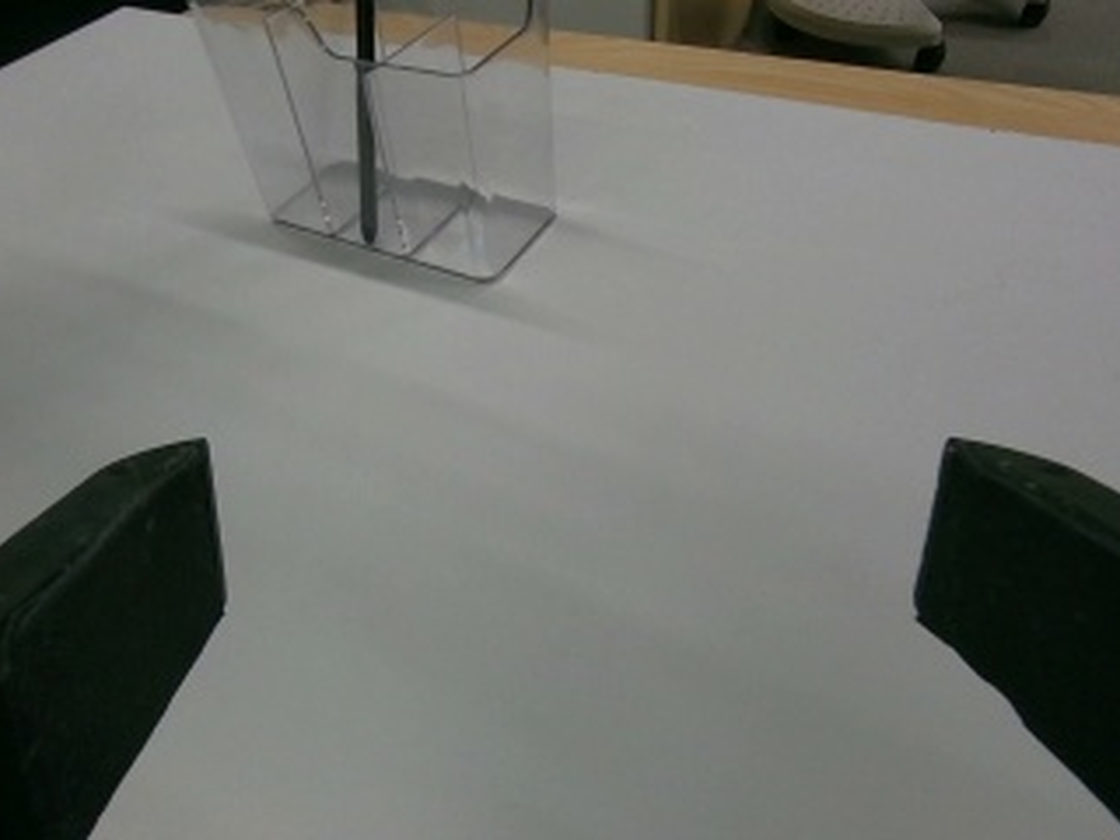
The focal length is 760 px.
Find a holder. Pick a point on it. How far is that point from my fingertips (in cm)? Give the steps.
Where the fingertips would meet: pixel (559, 463), depth ≈ 11.2 cm
Holder: pixel (383, 92), depth ≈ 26.5 cm
Ahead = object depth − fingertip depth = 26.5 − 11.2 = 15.3 cm
Right of the fingertips ≈ -4.9 cm
Down from the fingertips ≈ -12.1 cm
Straight-line distance = √(ahead² + right² + down²) = √(15.3² + (-4.9)² + (-12.1)²) = 20.1 cm
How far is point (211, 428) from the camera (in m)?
0.270
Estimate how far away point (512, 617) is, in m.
0.208
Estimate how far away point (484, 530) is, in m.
0.229
